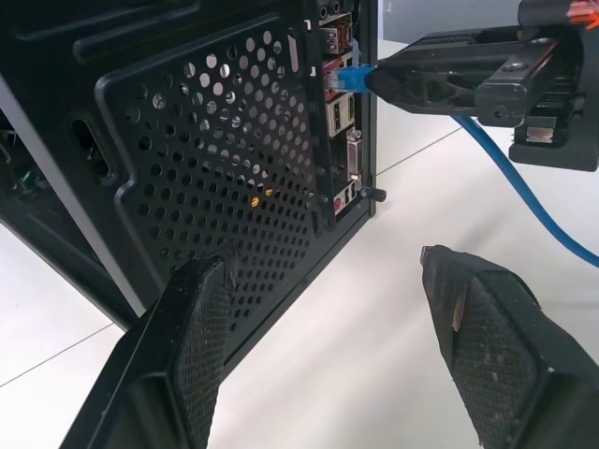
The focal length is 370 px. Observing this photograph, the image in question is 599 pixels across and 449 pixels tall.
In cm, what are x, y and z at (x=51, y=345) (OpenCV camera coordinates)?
(-17.1, 8.2, 24.9)

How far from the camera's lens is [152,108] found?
125 mm

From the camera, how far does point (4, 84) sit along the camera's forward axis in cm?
9.4

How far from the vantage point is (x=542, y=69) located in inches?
4.23

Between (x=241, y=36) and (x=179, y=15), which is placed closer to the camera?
(x=179, y=15)

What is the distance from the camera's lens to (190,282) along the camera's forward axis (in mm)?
77

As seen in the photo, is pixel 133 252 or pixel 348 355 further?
pixel 348 355

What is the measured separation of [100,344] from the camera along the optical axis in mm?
245

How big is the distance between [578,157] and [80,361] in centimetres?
28.8

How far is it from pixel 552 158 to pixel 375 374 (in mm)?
137

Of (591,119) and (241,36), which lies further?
(241,36)

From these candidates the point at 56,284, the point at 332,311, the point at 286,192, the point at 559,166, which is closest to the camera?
the point at 559,166

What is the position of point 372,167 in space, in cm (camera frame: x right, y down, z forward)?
(5.5, -4.5, 28.2)

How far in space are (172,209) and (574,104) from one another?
0.15 m

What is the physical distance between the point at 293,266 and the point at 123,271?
11.6cm

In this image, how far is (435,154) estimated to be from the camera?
36.0 cm

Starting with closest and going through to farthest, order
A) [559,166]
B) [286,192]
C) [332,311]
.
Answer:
1. [559,166]
2. [286,192]
3. [332,311]

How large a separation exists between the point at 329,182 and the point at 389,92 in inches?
2.82

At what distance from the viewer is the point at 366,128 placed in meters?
0.26

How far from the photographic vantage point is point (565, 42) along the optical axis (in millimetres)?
118

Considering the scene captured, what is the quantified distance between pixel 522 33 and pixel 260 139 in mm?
111

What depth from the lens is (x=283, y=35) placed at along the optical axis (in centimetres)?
16.3

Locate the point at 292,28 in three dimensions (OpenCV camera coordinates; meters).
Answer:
(-0.003, -0.091, 0.167)
